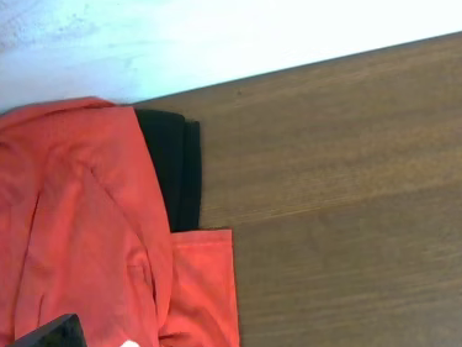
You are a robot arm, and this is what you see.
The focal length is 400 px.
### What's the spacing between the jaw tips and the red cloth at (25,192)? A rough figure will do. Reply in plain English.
From the end effector fingertips to the red cloth at (25,192) it is 39 cm.

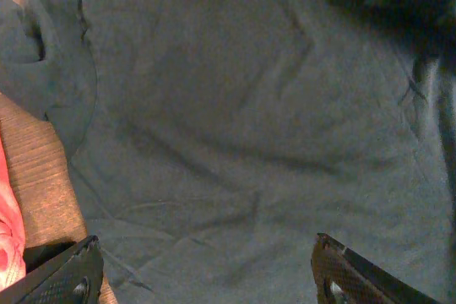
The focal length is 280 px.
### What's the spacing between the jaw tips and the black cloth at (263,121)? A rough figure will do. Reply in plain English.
From the end effector fingertips to the black cloth at (263,121) it is 21 cm.

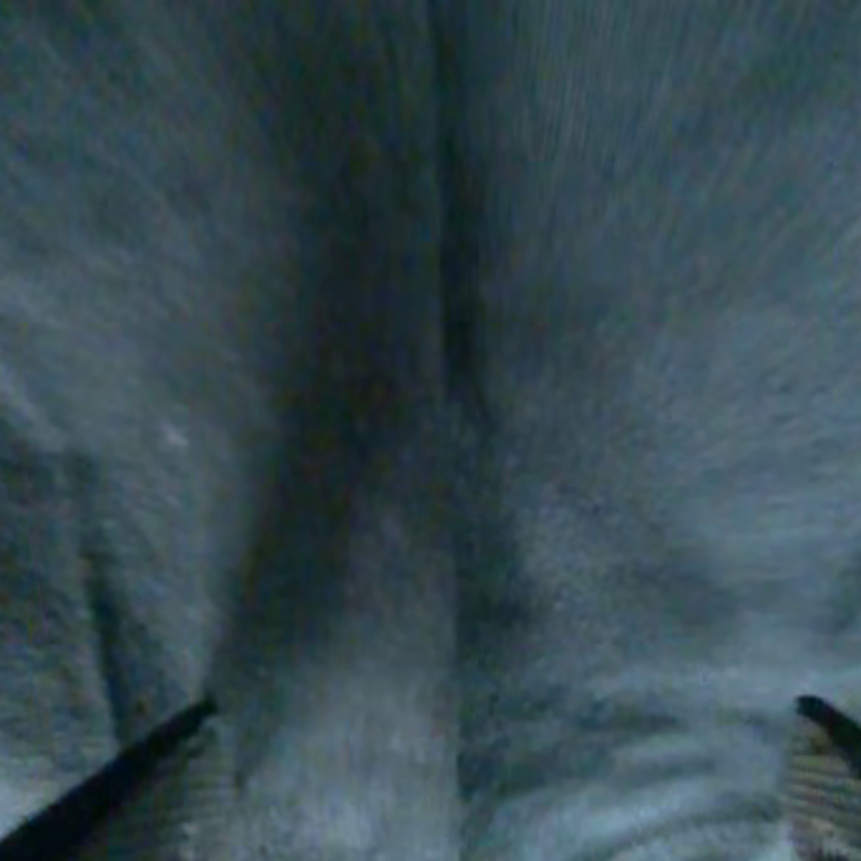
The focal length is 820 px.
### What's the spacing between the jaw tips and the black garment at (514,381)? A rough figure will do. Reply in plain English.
From the end effector fingertips to the black garment at (514,381) it is 4 cm.

